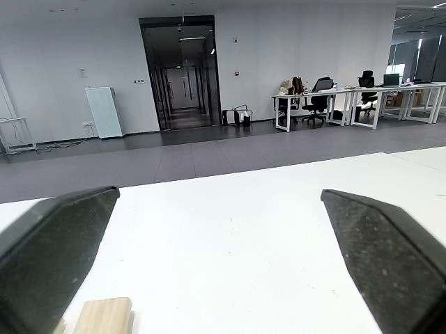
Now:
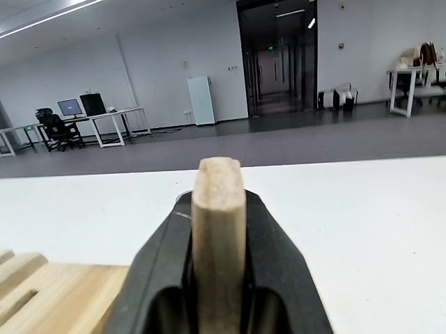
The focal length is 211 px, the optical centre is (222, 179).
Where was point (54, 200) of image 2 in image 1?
out of view
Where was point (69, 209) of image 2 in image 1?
out of view
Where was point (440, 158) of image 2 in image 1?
[275, 168]
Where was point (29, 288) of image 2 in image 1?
out of view
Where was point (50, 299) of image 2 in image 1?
out of view
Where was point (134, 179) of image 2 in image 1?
out of view
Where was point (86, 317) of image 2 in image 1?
out of view
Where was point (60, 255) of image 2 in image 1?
out of view
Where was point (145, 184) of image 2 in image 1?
out of view
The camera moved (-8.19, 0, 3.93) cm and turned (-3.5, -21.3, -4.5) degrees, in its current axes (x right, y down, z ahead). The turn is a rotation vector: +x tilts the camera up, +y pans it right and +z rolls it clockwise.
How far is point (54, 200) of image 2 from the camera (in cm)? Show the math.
Same point in image 1: out of view, so can't triangulate
Depth ~ 42.7 cm
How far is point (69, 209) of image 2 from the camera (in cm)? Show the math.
Same point in image 1: out of view, so can't triangulate
Depth ~ 37.9 cm
